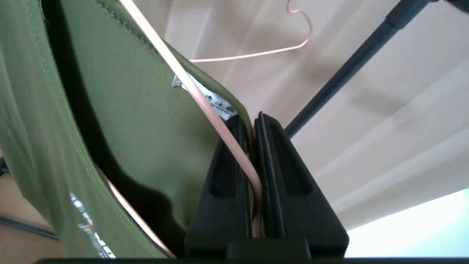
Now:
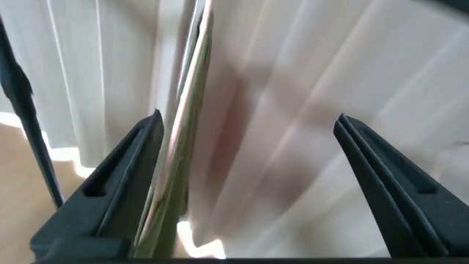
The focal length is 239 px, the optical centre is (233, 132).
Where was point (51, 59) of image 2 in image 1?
out of view
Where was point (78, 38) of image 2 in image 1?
out of view
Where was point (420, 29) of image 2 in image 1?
out of view
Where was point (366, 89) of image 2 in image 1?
out of view
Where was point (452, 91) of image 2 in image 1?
out of view
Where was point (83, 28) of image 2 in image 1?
out of view
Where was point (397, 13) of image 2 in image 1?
out of view
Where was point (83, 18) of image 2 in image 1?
out of view
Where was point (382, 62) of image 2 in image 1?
out of view
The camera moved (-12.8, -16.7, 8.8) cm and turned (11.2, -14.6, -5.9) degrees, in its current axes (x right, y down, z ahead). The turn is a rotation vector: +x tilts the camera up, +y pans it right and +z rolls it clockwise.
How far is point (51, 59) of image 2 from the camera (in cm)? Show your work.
In image 1: out of view, so can't triangulate
Depth ≈ 52.4 cm
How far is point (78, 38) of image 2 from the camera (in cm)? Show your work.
In image 1: out of view, so can't triangulate
Depth ≈ 45.3 cm
